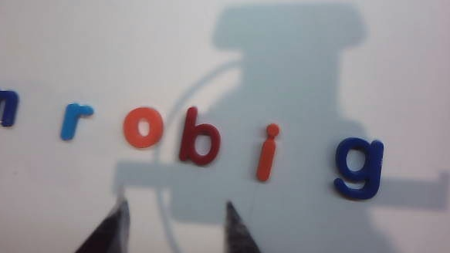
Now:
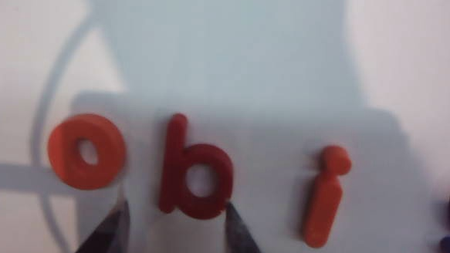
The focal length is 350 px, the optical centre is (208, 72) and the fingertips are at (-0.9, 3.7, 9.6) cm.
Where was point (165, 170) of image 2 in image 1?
[184, 137]
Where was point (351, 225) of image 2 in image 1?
[283, 170]
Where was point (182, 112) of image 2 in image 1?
[195, 106]
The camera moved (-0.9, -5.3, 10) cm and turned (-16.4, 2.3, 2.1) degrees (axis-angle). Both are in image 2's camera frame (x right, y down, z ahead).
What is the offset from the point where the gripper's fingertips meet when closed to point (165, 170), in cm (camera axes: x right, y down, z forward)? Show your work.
In image 1: (184, 137)
Lens distortion: small
Corrected for the turn = (184, 137) rotated by (16.4, -2.3, -2.1) degrees = (171, 37)
Parallax in y = 37 - 170 = -133 px
Pixels from centre = 37 - 72 = -35 px
Depth = (focal length * move down - pixels from centre * move ahead) / parallax = (350 * (-5.3) - (-35) * 10) / (-133) = (-1855 - (-350)) / (-133) = -1505 / (-133) = 11.3 cm
Right of the camera = (x - centre x) * depth / focal length = (165 - 208) * 11.3 / 350 = -1.4 cm
Down from the camera = (y - centre y) * depth / focal length = (170 - 72) * 11.3 / 350 = 3.2 cm
From the fingertips = (right, down, depth) - fingertips = (-1.4, 3.2, 11.3) - (-0.9, 3.7, 9.6) = (-0.5, -0.5, 1.7) cm
Between the fingers? no
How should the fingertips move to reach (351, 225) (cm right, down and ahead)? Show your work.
In image 1: (283, 170)
Lens distortion: small
Corrected for the turn = (283, 170) rotated by (16.4, -2.3, -2.1) degrees = (268, 65)
Parallax in y = 65 - 225 = -160 px
Pixels from centre = 65 - 72 = -7 px
Depth = (focal length * move down - pixels from centre * move ahead) / parallax = (350 * (-5.3) - (-7) * 10) / (-160) = (-1855 - (-70)) / (-160) = -1785 / (-160) = 11.2 cm
Right of the camera = (x - centre x) * depth / focal length = (351 - 208) * 11.2 / 350 = 4.6 cm
Down from the camera = (y - centre y) * depth / focal length = (225 - 72) * 11.2 / 350 = 4.9 cm
From the fingertips = (right, down, depth) - fingertips = (4.6, 4.9, 11.2) - (-0.9, 3.7, 9.6) = (5.5, 1.2, 1.6) cm
Between the fingers? no
